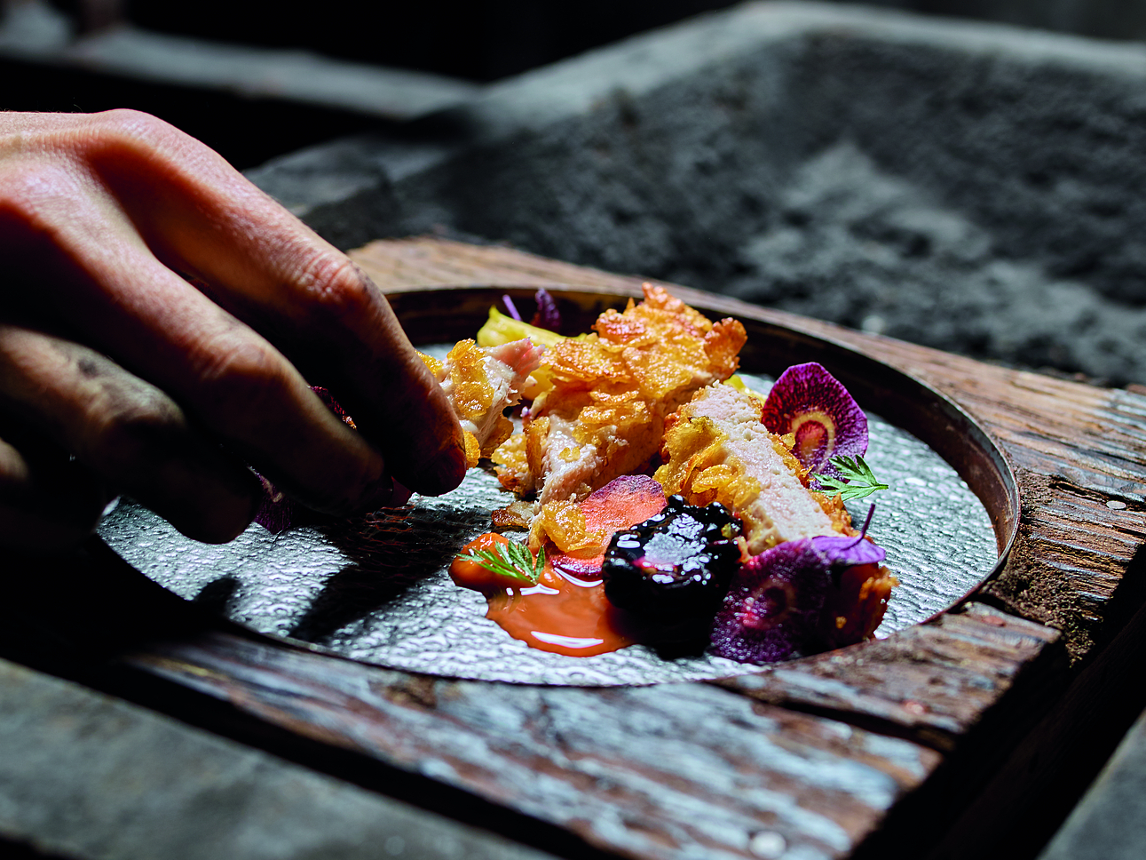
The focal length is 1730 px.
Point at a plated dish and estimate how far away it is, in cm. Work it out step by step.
Position in the image: (450, 619)
Edges: (143, 571), (1008, 475)
Apparent size = sqrt((1008 - 143)**2 + (571 - 475)**2) = 870 px
Real size ~ 18.5 cm
Depth = focal length * real size / apparent size = 1730 * 18.5 / 870 = 36.8 cm
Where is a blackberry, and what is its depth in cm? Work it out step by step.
Position in the image: (673, 562)
Edges: (608, 597), (739, 527)
Apparent size = sqrt((739 - 608)**2 + (597 - 527)**2) = 149 px
Real size ~ 2.9 cm
Depth = focal length * real size / apparent size = 1730 * 2.9 / 149 = 33.7 cm
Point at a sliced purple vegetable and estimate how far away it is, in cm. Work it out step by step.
Position in the image: (793, 599)
Edges: (710, 651), (874, 544)
Apparent size = sqrt((874 - 710)**2 + (651 - 544)**2) = 196 px
Real size ~ 3.8 cm
Depth = focal length * real size / apparent size = 1730 * 3.8 / 196 = 33.5 cm
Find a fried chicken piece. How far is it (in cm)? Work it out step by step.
Position in the image: (619, 394)
Edges: (515, 489), (704, 316)
Apparent size = sqrt((704 - 515)**2 + (489 - 316)**2) = 256 px
Real size ~ 5.8 cm
Depth = focal length * real size / apparent size = 1730 * 5.8 / 256 = 39.2 cm
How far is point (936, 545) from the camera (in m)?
0.38
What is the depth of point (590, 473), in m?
0.38
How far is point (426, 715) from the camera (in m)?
0.31
